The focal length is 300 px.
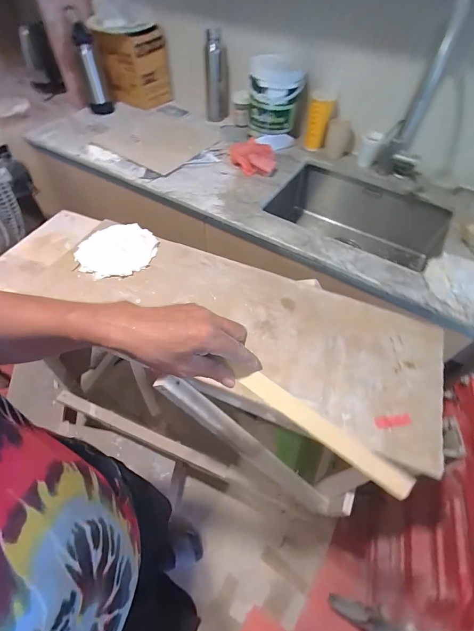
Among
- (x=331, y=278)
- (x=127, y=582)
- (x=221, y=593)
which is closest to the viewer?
(x=127, y=582)

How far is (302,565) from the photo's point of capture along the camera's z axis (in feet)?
3.509

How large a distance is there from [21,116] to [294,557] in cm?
189.6

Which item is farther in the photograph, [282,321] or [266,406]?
[282,321]

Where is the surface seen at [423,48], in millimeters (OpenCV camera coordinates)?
(662, -949, 1059)

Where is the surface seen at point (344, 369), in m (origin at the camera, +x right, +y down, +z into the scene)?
(0.200, 0.100, 0.555)

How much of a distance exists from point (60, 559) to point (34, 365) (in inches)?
34.60

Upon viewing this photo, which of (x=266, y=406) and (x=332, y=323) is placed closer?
(x=266, y=406)

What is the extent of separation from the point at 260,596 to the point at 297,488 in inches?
25.25

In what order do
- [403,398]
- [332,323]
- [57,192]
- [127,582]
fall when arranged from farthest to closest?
1. [57,192]
2. [332,323]
3. [403,398]
4. [127,582]

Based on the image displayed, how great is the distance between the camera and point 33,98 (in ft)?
4.026

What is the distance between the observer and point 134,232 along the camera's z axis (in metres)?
0.736

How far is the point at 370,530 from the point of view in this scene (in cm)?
111.7

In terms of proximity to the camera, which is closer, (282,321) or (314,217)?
(282,321)

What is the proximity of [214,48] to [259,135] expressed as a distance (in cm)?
26.4

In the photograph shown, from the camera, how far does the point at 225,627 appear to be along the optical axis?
98.4 cm

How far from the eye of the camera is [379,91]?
3.813 feet

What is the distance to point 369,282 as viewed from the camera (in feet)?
2.319

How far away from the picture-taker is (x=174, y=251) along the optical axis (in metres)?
0.731

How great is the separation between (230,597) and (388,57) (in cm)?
198.1

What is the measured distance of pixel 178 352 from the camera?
0.945ft

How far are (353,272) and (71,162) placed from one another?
3.090ft

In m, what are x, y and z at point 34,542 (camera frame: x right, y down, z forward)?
(-0.172, 0.194, 0.254)
